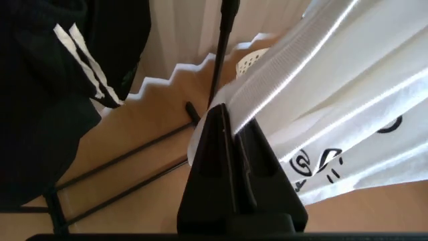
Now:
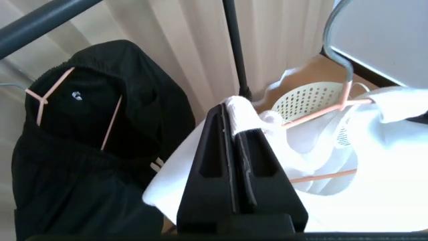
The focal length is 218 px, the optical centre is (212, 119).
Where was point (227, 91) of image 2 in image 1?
[194, 29]
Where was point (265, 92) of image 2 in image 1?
[233, 50]
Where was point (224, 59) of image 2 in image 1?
out of view
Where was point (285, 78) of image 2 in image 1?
[256, 41]
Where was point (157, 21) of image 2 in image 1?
out of view
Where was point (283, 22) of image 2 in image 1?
out of view
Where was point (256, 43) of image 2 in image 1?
out of view
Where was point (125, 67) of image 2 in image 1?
out of view
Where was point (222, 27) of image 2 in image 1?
out of view
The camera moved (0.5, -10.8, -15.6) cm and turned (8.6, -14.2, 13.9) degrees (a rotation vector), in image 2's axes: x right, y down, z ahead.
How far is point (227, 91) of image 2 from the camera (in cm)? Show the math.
In image 1: (194, 29)
Lens distortion: small
With the camera's turn undone = (194, 29) rotated by (-8.6, 14.2, -13.9) degrees = (231, 65)
Shift in y = 65 - 91 = -26 px
Pixels from centre = 65 - 119 = -54 px
Depth = (focal length * move down - pixels from centre * move ahead) / shift = (218 * (-10.8) - (-54) * (-15.6)) / (-26) = (-2354.4 - 842.4) / (-26) = -3196.8 / (-26) = 123.0 cm
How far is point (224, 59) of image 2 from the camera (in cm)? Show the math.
In image 1: out of view, so can't triangulate
Depth: about 103.5 cm
